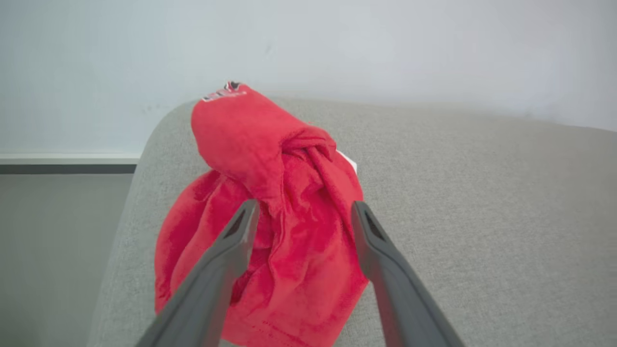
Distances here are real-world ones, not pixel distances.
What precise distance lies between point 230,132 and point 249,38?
32.6 centimetres

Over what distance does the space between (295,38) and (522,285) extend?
0.451 meters

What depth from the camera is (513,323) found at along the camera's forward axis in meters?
0.195

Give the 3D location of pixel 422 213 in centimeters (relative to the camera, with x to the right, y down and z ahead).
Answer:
(12.5, 4.4, 25.4)

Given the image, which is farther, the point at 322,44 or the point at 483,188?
the point at 322,44

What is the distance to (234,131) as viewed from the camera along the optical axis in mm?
141

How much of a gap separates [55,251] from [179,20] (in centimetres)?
52.2

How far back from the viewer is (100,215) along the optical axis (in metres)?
0.516

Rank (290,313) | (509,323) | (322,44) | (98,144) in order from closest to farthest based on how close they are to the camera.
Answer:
1. (290,313)
2. (509,323)
3. (322,44)
4. (98,144)

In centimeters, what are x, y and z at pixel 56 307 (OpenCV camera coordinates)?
(-46.6, 25.1, 40.7)

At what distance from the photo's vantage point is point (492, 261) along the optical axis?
0.228 metres

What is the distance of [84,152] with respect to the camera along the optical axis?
0.531 metres

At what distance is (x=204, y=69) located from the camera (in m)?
0.422

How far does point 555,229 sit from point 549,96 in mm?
583

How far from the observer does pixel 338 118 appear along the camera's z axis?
0.331 metres

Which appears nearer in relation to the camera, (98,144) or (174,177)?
(174,177)

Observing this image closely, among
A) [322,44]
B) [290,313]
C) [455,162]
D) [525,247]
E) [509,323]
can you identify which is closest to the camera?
[290,313]

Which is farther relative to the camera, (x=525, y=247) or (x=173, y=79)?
(x=173, y=79)

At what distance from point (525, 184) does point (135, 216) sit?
1.510 ft

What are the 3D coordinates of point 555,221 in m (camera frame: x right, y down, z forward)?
(0.296, 0.059, 0.267)

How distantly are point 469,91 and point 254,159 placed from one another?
2.079 feet

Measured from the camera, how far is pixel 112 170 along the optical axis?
1.891 feet

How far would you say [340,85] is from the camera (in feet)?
1.652
